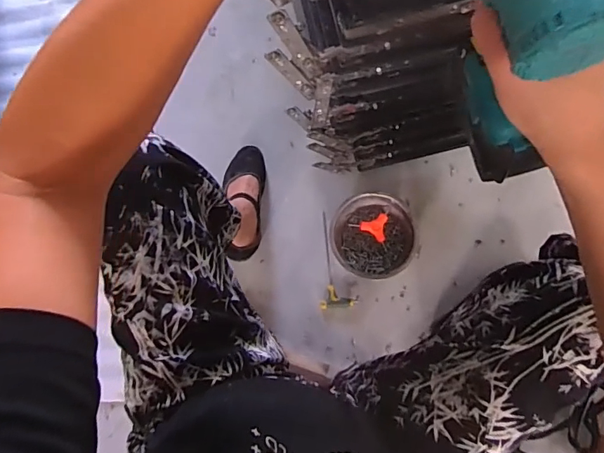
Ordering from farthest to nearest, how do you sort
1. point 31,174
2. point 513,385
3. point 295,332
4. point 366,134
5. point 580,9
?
point 295,332
point 366,134
point 513,385
point 31,174
point 580,9

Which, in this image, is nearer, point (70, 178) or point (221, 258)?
point (70, 178)

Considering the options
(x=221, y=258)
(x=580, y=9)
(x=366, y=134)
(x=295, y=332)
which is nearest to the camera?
(x=580, y=9)

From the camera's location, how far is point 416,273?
3.221 ft

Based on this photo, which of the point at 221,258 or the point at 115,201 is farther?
the point at 221,258

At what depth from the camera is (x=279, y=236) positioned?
101.4 centimetres

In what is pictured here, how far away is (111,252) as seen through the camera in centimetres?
51.0

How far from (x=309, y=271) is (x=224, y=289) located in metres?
0.42

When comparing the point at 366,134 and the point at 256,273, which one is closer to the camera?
the point at 366,134

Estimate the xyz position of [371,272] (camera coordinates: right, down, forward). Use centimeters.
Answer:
(14.6, 9.7, 96.1)

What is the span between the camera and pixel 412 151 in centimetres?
95.9

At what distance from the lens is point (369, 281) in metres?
0.98

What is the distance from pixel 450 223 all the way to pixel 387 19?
1.932 feet

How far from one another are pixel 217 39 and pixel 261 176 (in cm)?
35.1

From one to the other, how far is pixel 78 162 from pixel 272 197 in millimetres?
781

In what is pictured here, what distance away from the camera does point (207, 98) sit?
1085mm

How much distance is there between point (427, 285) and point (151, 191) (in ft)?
2.17

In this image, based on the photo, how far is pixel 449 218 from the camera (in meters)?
0.99

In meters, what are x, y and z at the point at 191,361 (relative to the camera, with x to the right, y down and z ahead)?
(-0.132, 0.161, 0.546)

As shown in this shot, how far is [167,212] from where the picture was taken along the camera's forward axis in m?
0.52

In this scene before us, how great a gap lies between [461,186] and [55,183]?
2.940 feet

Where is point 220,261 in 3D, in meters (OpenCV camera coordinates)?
(-0.108, 0.046, 0.605)

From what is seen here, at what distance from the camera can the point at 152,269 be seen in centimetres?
51.5
